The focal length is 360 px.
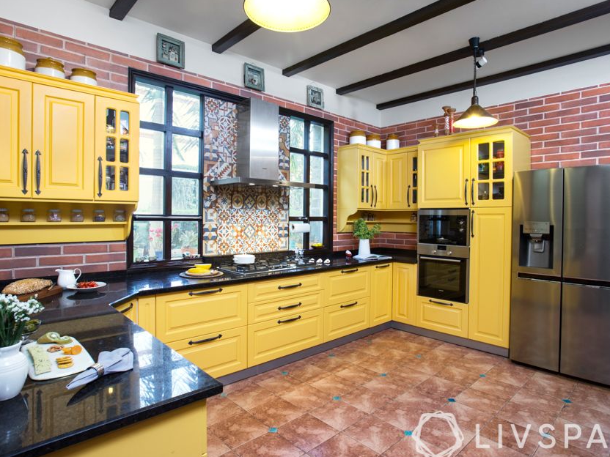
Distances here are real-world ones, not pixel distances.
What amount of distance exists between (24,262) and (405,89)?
4.00 m

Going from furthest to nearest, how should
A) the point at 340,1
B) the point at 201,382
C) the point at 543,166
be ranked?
1. the point at 543,166
2. the point at 340,1
3. the point at 201,382

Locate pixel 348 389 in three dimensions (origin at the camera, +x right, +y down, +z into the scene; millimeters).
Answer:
(329, 1214, 2724)

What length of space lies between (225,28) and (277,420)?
9.61 ft

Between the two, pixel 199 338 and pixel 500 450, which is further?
pixel 199 338

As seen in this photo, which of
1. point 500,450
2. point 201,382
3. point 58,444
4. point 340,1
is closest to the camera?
point 58,444

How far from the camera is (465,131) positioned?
4000 mm

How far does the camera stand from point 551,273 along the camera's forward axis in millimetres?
3012

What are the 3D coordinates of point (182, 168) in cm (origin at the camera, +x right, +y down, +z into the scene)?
(-105, -52, 311)

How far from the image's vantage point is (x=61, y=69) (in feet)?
7.27

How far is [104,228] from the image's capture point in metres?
2.62

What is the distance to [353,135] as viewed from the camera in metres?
4.31

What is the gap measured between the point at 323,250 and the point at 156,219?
1924 mm

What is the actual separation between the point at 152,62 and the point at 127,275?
5.50 ft

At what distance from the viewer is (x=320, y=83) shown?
409 centimetres

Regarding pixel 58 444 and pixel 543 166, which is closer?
pixel 58 444

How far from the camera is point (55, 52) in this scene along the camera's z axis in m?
2.42

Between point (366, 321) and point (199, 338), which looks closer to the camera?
point (199, 338)

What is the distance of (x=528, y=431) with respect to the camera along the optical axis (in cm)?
220

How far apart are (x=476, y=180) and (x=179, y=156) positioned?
278 centimetres

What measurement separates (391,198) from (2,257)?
3699mm

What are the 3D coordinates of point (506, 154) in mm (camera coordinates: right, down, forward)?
(1855, -686, 3329)

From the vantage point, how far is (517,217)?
320cm
